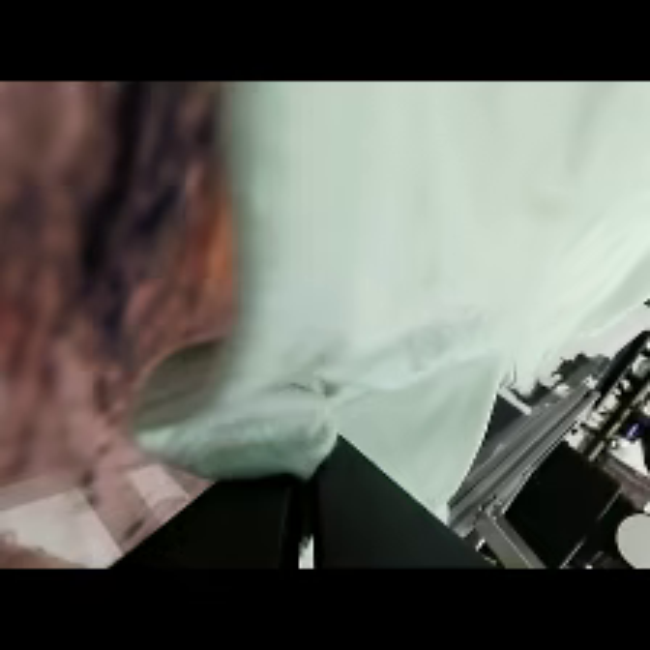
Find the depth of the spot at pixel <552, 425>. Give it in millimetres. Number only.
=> 725
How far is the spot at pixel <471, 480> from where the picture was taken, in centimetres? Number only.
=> 57.7
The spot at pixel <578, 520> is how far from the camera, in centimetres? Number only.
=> 68.0
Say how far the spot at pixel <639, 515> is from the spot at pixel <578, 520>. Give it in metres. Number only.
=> 0.055
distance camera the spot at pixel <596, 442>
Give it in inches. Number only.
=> 135.2
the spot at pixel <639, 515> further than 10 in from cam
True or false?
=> True.
